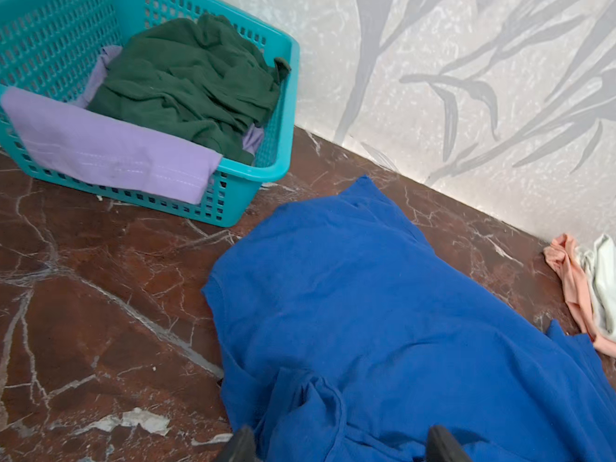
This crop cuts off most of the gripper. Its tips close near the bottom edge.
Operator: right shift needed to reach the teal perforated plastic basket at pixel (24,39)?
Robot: no
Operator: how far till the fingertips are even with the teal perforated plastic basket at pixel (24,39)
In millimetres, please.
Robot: 286
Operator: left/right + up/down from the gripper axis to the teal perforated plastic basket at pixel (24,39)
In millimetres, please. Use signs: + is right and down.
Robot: [-286, -135]
